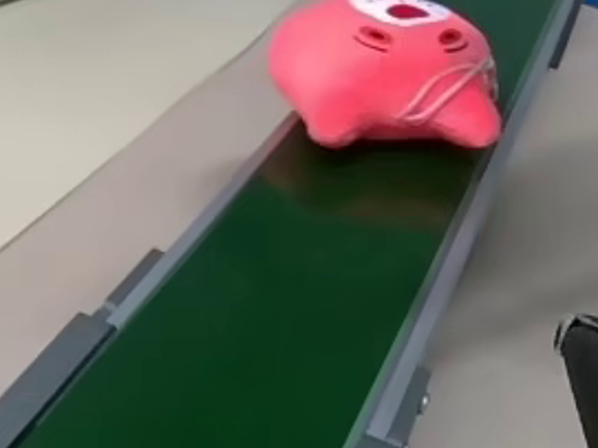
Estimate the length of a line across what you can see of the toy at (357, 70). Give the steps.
Actual span ~ 8.4 cm
Edge pixels: (272, 70), (493, 70)
Apparent span = 493 - 272 = 221 px
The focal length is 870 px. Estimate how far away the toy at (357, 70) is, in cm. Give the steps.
Depth = focal length * actual span / apparent span = 870 * 8.4 / 221 = 33.1 cm
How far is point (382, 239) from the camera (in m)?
0.31
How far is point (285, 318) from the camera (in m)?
0.27
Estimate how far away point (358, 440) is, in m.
0.24
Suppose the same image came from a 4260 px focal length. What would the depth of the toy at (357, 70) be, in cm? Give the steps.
Depth = focal length * actual span / apparent span = 4260 * 8.4 / 221 = 161.9 cm
